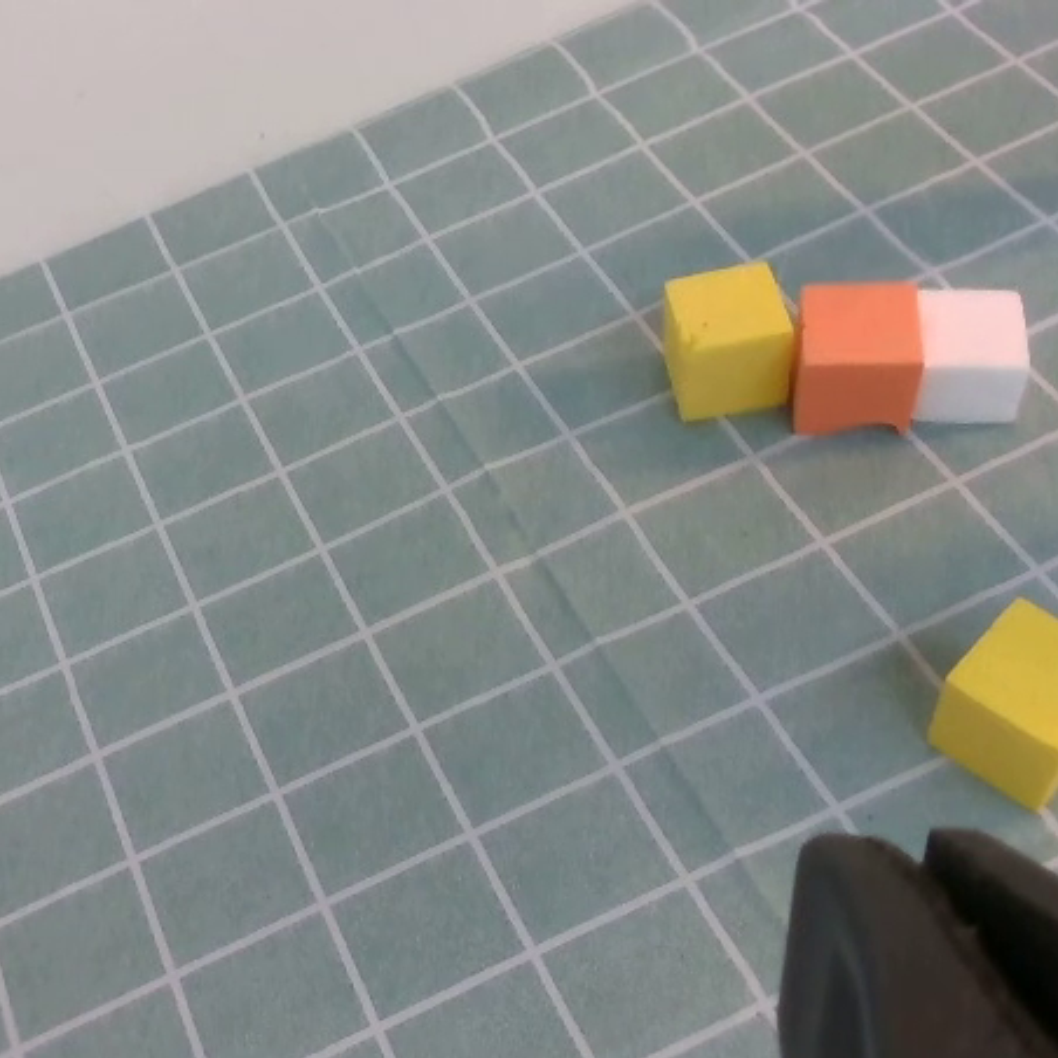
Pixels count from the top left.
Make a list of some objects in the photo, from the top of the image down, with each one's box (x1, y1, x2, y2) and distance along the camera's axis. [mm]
yellow cube: [665, 262, 794, 421]; 484 mm
orange cube: [794, 283, 925, 435]; 471 mm
white cube: [913, 290, 1030, 424]; 471 mm

